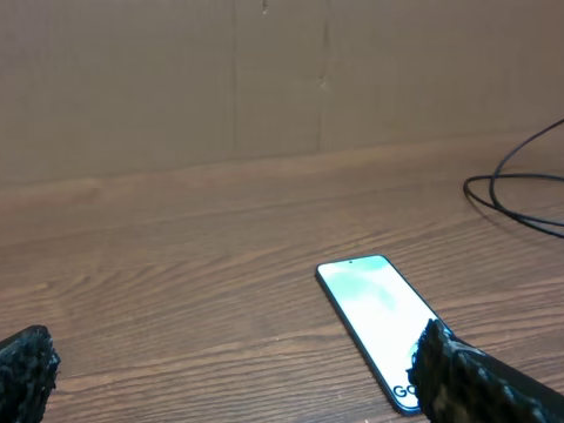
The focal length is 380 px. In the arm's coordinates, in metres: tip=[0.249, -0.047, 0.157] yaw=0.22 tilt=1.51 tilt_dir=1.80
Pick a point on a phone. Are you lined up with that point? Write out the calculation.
Phone: at (385, 313)
Going straight down, the gripper lands: below the image
Offset right in the image ≈ 0.120 m
Offset up in the image ≈ 0.171 m
Image right, in the arm's axes = (cos(yaw), sin(yaw)) = (cos(0.22), sin(0.22)) = (0.976, 0.218)
Image up, in the arm's axes = (-sin(yaw), cos(yaw)) = (-0.218, 0.976)
Move = offset right · image right + offset up · image up = 0.120 · (0.976, 0.218) + 0.171 · (-0.218, 0.976) = (0.080, 0.193) m
Goal = tip + move = (0.249, -0.047) + (0.080, 0.193) = (0.329, 0.146) m
Length of the move = √(0.080² + 0.193²) = 0.209 m
Lined up (within 0.02 m)? 0.209 ≥ 0.02, so no
